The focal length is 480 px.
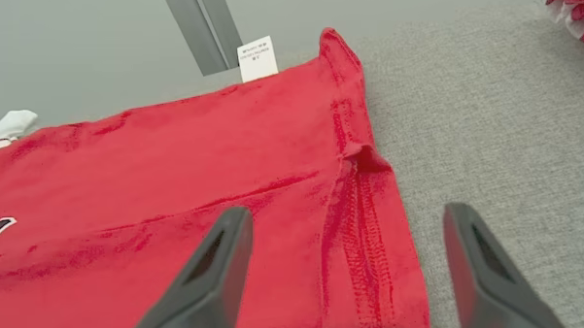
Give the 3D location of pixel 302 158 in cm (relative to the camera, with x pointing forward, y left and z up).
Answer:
(24.9, -0.6, 0.3)

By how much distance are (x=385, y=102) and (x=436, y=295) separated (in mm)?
138

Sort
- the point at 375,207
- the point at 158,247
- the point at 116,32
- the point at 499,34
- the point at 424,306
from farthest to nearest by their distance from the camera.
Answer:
the point at 116,32 > the point at 499,34 > the point at 158,247 > the point at 375,207 > the point at 424,306

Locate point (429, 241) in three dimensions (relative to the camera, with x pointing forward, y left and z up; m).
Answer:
(0.188, -0.055, -0.031)

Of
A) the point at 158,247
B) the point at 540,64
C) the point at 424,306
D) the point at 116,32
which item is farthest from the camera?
the point at 116,32

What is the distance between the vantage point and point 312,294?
0.580ft

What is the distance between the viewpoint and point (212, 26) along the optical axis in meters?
0.690

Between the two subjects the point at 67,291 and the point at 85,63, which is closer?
the point at 67,291

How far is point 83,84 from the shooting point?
74.6 centimetres

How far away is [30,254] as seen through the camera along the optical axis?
24.3cm

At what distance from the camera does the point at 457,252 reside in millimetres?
91

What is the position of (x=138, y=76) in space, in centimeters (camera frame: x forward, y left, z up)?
(73.6, 22.7, 13.0)

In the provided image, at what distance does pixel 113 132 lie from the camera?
0.344m

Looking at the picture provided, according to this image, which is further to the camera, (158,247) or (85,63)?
(85,63)

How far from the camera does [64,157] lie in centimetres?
33.5

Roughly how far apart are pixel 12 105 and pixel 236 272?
0.804m

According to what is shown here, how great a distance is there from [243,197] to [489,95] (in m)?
0.143

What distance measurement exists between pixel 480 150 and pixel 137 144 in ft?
0.697

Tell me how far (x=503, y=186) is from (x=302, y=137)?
109 mm

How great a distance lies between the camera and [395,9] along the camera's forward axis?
2.188 feet

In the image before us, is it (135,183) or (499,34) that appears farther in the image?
(499,34)

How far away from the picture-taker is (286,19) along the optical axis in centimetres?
68.1

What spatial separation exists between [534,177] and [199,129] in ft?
0.649
